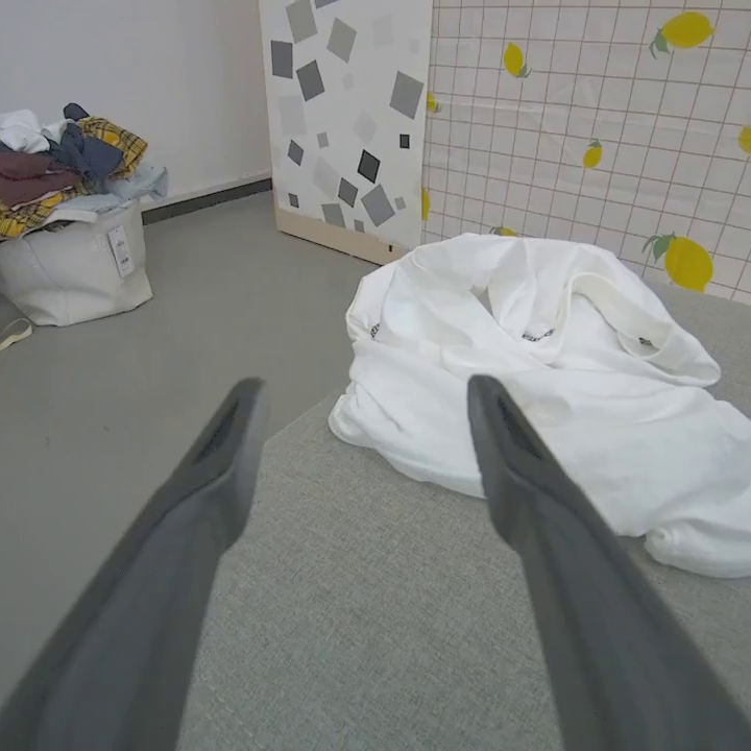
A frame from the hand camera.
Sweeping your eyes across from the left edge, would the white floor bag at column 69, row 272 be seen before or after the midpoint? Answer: before
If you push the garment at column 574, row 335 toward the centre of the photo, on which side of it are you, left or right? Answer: right
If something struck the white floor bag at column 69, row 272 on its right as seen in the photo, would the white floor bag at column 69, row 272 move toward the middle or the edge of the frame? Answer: the edge
